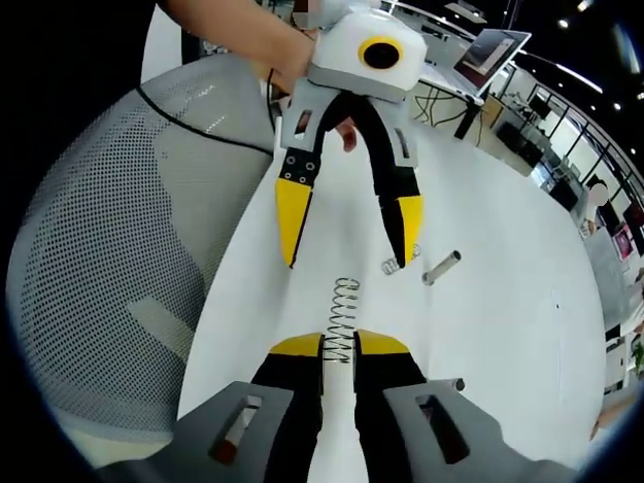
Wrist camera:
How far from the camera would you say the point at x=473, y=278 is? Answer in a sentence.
I'd say 239 millimetres.

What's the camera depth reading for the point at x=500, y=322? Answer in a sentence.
I'd say 205 millimetres.

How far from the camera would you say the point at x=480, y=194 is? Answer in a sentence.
The point at x=480, y=194 sits about 356 millimetres away.

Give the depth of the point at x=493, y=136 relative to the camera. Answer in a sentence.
The point at x=493, y=136 sits about 2970 millimetres away.

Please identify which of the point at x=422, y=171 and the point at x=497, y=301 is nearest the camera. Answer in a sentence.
The point at x=497, y=301 is closer to the camera.

